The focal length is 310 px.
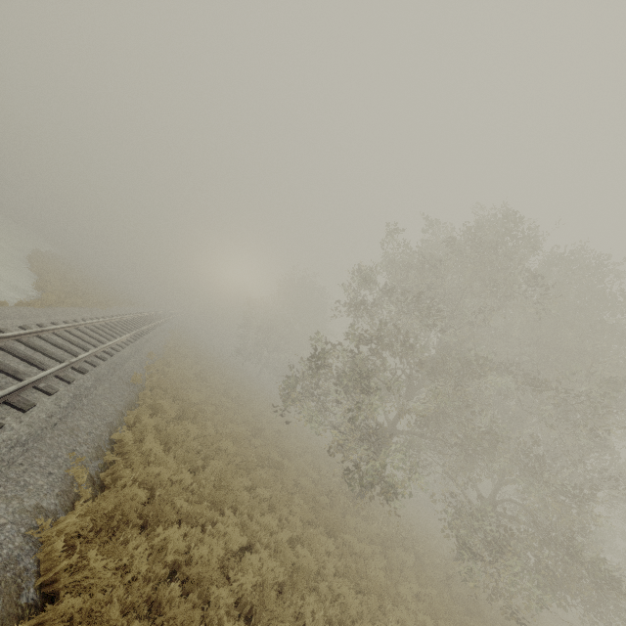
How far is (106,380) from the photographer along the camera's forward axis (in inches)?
419

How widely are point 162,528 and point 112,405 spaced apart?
15.5ft

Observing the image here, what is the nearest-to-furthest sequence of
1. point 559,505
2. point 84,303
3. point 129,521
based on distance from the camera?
point 129,521 → point 559,505 → point 84,303

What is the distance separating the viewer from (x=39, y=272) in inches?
891

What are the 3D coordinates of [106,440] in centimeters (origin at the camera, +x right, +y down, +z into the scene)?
(-498, 307, 754)

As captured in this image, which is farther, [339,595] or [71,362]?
[71,362]

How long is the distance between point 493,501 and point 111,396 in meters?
18.1

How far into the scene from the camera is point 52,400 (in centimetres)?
718

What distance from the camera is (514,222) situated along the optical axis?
1338cm

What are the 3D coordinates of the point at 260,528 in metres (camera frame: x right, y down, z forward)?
(-1.47, 6.05, 8.78)

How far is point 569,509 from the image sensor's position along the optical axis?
1292 centimetres

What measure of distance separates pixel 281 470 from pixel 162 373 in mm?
8478

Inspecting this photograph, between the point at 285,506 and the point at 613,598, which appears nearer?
the point at 285,506

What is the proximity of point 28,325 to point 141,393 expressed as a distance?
4.31 metres

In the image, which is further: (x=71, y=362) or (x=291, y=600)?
(x=71, y=362)

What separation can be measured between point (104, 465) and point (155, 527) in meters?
1.92

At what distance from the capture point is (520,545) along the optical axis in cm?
1284

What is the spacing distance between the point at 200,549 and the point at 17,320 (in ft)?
33.4

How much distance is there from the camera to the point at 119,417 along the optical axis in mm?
9016

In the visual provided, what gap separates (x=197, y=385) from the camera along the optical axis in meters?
18.9

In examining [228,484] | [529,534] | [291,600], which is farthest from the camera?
[529,534]
